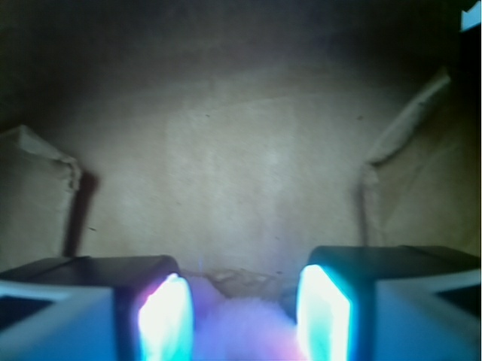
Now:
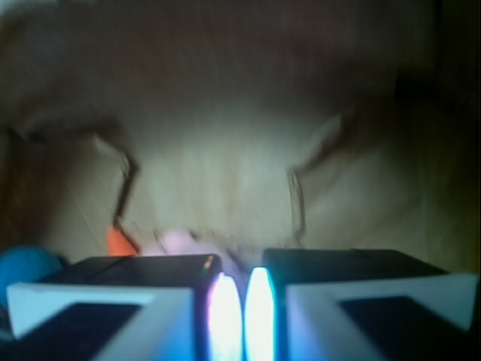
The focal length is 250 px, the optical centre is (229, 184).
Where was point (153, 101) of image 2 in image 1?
[116, 79]
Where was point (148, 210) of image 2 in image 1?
[118, 246]
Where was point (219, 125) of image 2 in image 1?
[223, 110]
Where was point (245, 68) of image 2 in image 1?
[261, 27]
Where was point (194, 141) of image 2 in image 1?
[186, 135]
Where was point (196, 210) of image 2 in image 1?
[200, 239]
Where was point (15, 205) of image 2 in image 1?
out of view
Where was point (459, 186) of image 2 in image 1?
out of view
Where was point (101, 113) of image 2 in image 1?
[34, 103]
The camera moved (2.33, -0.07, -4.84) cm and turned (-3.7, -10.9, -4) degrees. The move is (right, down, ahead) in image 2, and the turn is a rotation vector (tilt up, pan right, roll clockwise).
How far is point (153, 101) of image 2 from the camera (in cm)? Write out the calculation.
In image 1: (116, 79)
Lens distortion: small
With the camera's turn undone = (116, 79) rotated by (3.7, 10.9, 4) degrees = (175, 61)
Parallax in y = 61 - 101 = -40 px
Pixels from centre = 61 - 184 = -123 px
Depth = (focal length * move down - pixels from centre * move ahead) / parallax = (250 * (-0.07) - (-123) * (-4.84)) / (-40) = (-17.5 - 595.32) / (-40) = -612.82 / (-40) = 15.3 cm
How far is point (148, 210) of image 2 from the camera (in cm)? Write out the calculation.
In image 1: (118, 246)
Lens distortion: small
With the camera's turn undone = (118, 246) rotated by (3.7, 10.9, 4) degrees = (169, 220)
Parallax in x = 169 - 148 = 21 px
Pixels from centre = 169 - 229 = -60 px
Depth = (focal length * move right - pixels from centre * move ahead) / parallax = (250 * 2.33 - (-60) * (-4.84)) / 21 = (582.5 - 290.4) / 21 = 292.1 / 21 = 13.9 cm
